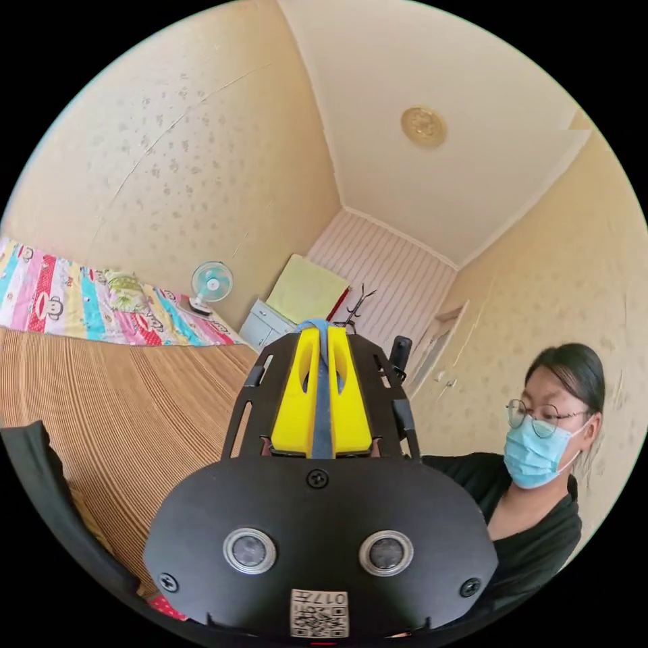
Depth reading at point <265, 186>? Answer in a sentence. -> I'd say 2.38 m.
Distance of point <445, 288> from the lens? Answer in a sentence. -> The camera is 3.99 m from point <445, 288>.
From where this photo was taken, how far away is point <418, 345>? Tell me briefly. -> Somewhere near 4.04 m.
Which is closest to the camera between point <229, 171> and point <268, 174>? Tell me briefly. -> point <229, 171>
